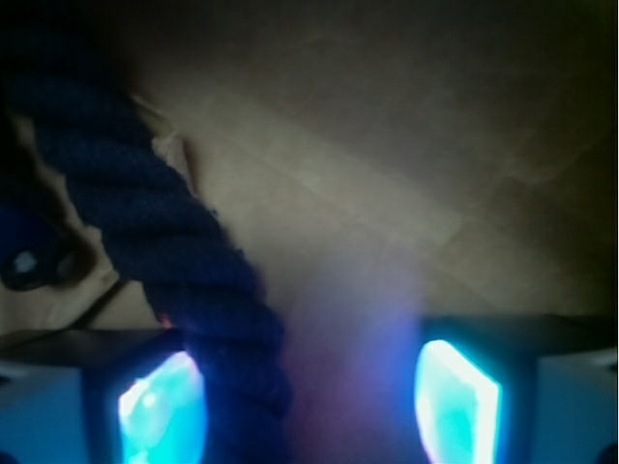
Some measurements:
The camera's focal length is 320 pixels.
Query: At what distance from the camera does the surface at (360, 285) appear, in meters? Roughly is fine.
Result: 0.06 m
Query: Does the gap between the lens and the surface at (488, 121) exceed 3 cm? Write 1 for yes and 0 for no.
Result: 1
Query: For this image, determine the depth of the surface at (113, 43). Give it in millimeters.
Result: 63 mm
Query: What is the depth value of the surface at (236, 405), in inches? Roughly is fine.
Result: 2 in
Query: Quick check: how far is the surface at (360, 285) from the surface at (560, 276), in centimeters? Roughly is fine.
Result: 4 cm
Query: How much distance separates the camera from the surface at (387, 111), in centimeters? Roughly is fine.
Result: 6 cm
